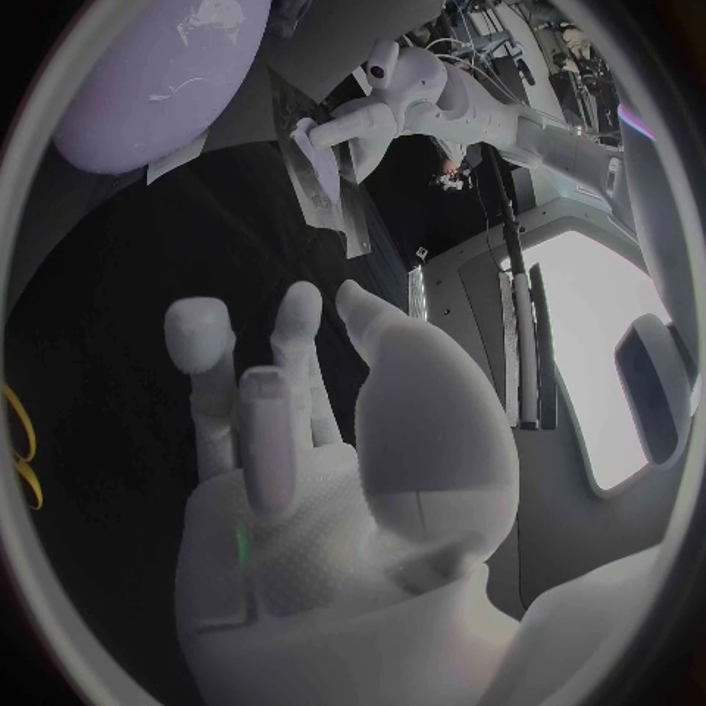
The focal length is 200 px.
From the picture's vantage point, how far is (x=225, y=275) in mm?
608

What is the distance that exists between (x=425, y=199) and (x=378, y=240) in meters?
0.99

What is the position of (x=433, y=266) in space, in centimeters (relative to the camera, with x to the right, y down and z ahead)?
(126.0, -100.7, 264.8)

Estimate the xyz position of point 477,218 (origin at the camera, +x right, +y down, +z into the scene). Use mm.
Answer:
(1843, -1525, 2206)

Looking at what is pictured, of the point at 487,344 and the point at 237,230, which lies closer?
the point at 237,230

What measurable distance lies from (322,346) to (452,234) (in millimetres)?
2629

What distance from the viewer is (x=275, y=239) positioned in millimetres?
858

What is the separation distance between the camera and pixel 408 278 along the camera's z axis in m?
2.96

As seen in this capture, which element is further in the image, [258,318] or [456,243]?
[456,243]

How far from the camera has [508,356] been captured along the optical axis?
41.8 cm

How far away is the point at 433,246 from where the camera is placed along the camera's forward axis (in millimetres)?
2691

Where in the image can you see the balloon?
(146, 75)

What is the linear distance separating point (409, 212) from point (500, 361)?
211.9 cm

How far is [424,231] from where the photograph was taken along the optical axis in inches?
103.15

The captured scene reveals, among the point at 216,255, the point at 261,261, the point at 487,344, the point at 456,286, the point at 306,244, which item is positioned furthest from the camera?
the point at 456,286

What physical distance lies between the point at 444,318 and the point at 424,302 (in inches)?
17.62

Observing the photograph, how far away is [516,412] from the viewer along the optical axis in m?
0.37

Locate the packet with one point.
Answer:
[352, 230]

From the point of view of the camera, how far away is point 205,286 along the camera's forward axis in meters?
0.54
